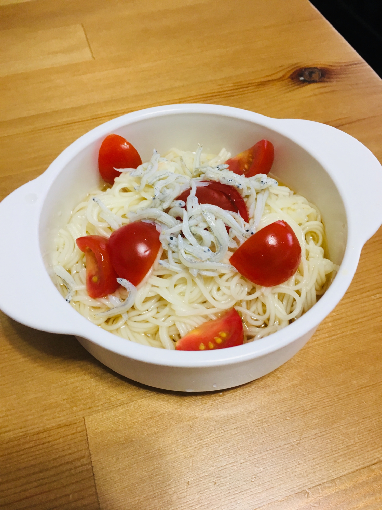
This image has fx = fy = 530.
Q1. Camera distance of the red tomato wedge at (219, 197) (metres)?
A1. 0.255

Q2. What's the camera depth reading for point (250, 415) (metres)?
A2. 0.237

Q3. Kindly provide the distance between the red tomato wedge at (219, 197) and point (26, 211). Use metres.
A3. 0.089

